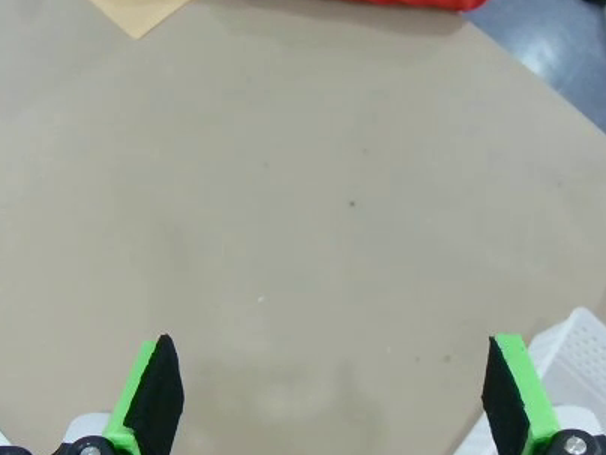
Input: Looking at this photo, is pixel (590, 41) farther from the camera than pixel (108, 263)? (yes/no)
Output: yes
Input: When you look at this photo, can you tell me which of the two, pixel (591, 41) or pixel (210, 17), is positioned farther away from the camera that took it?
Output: That's pixel (591, 41).
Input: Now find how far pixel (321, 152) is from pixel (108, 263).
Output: approx 206 mm
